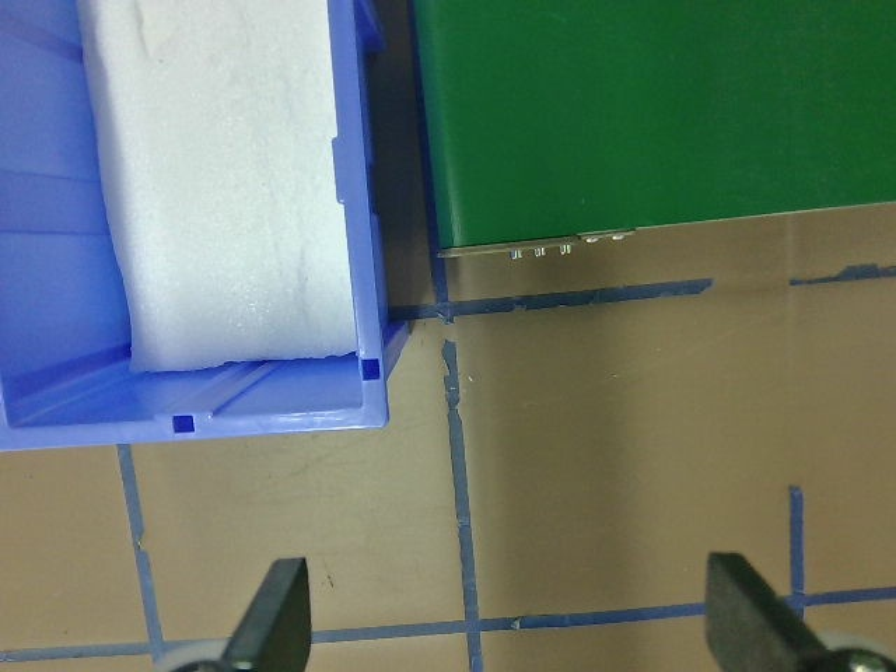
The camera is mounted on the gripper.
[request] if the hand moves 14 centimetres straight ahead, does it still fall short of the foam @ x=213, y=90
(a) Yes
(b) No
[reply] (a)
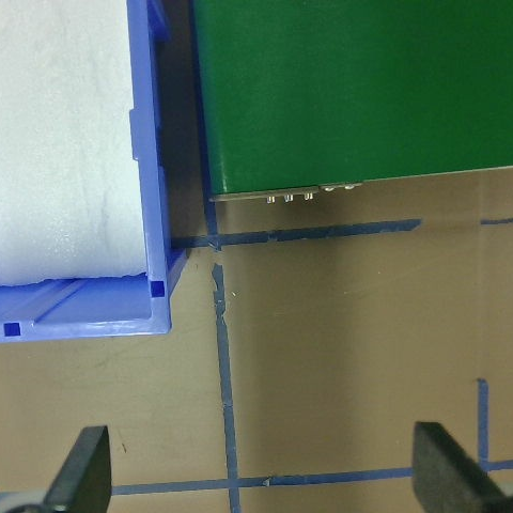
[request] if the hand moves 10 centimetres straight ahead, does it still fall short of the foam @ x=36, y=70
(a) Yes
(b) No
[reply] (a)
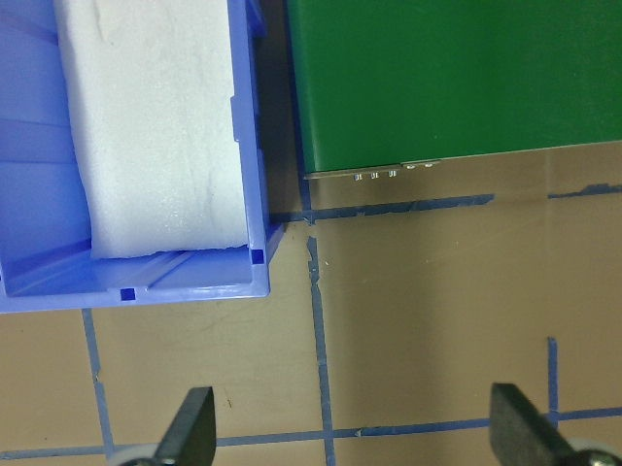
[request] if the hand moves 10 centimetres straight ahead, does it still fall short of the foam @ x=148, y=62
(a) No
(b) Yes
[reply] (b)
